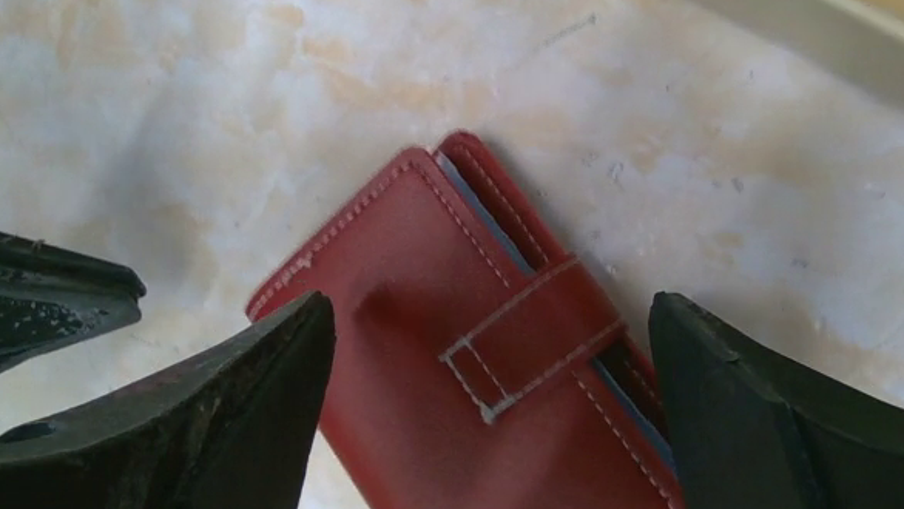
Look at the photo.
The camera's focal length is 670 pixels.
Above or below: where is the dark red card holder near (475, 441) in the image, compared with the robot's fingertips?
below
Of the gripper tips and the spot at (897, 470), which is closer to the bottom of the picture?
the spot at (897, 470)
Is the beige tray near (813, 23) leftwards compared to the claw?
no
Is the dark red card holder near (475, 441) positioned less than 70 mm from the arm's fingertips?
yes
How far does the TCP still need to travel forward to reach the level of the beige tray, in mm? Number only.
24
